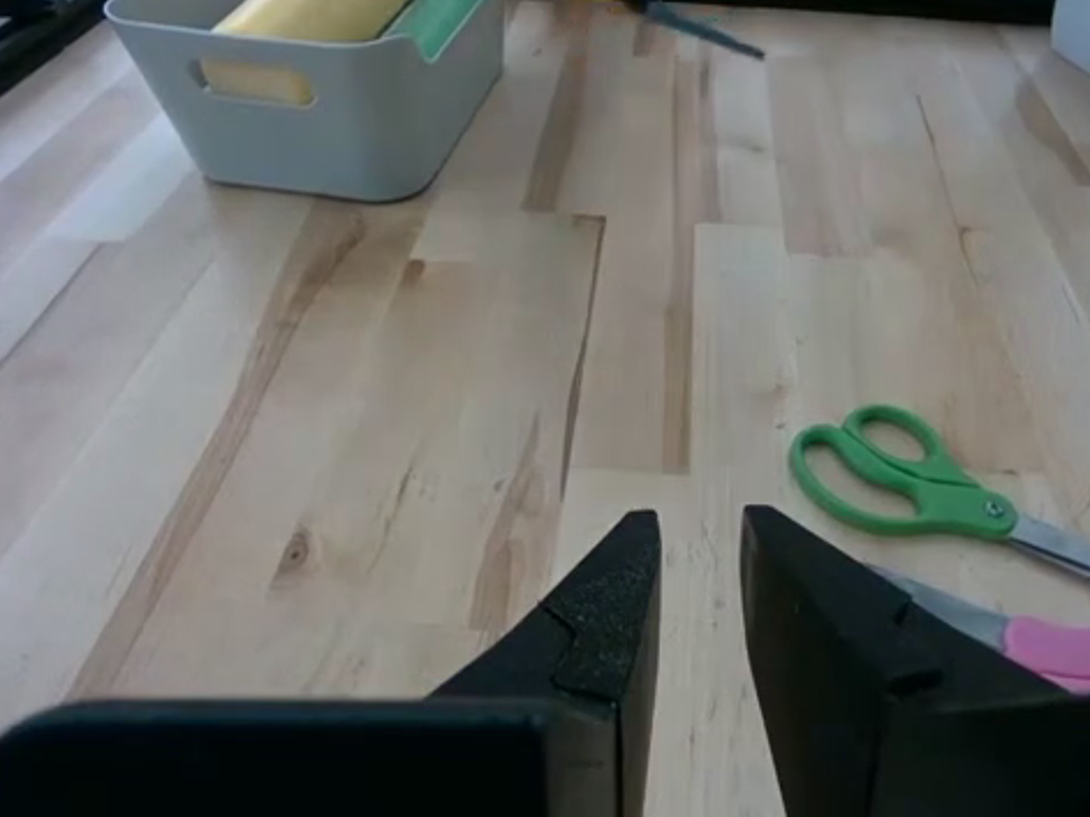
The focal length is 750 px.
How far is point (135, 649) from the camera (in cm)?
22.1
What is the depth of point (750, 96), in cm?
46.4
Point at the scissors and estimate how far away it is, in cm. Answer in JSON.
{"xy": [961, 508], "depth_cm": 25.7}
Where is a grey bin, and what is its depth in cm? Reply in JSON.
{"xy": [359, 146], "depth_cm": 34.4}
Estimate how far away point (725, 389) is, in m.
0.298
